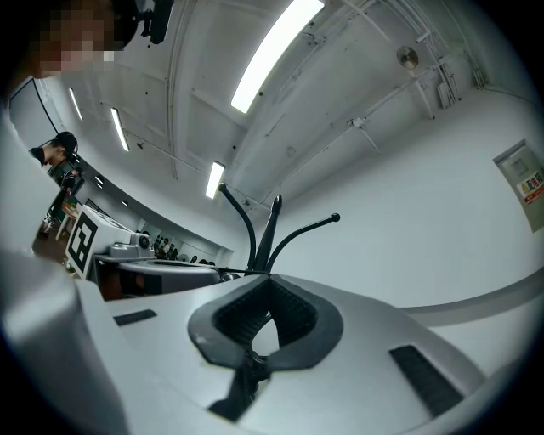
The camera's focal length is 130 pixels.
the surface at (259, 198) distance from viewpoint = 3098 mm
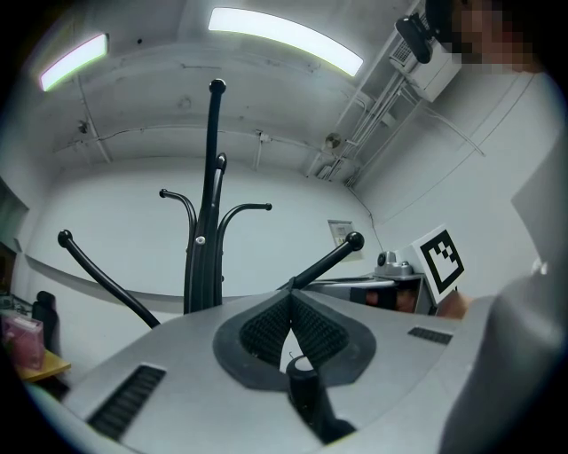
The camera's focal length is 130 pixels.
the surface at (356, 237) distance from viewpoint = 135 mm
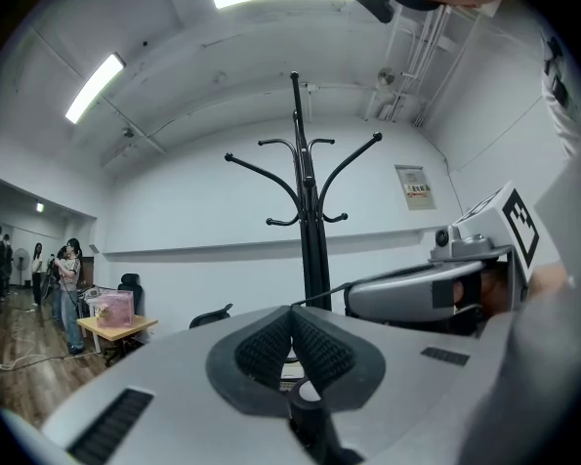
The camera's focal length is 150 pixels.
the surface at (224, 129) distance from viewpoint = 1695 mm
